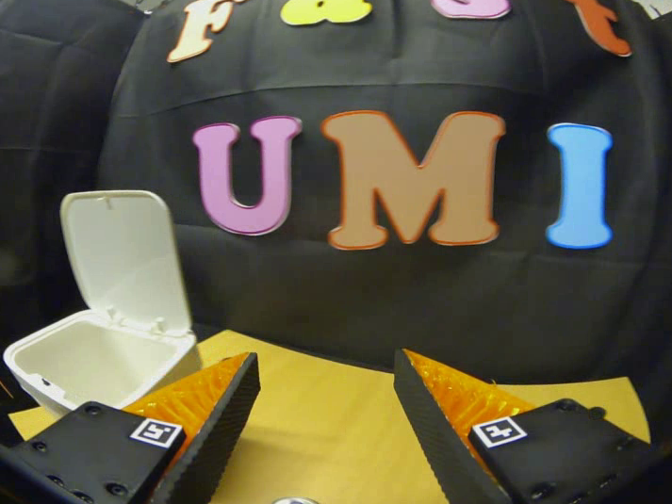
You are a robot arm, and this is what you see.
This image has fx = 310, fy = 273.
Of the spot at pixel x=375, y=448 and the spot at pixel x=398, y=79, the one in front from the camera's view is the spot at pixel x=375, y=448.
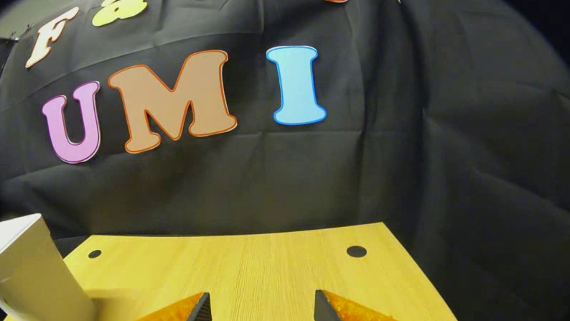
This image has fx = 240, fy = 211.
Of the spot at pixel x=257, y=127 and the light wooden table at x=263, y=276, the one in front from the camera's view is the light wooden table at x=263, y=276.
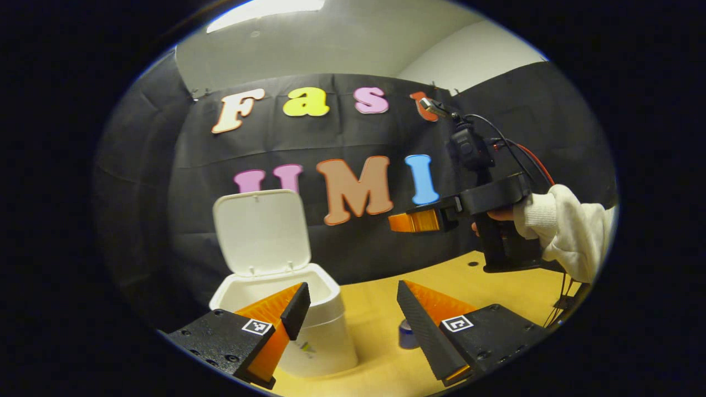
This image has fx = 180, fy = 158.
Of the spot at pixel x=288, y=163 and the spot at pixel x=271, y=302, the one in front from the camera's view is the spot at pixel x=271, y=302.
